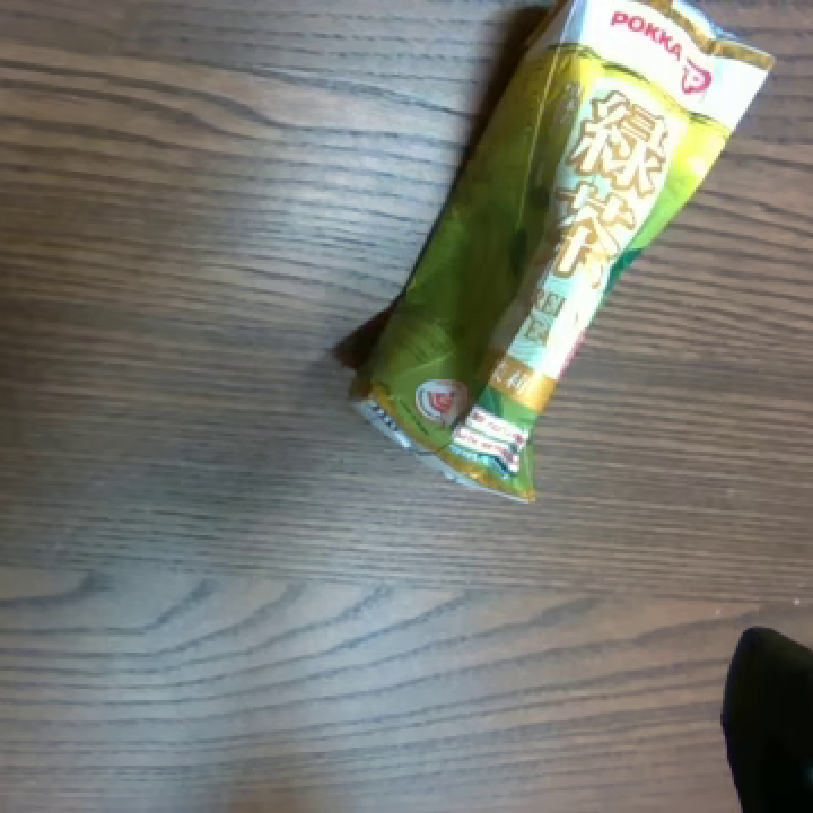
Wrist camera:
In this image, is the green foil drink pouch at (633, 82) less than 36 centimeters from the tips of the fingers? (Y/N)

Y

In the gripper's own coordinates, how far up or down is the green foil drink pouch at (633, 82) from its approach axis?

up 6.6 centimeters

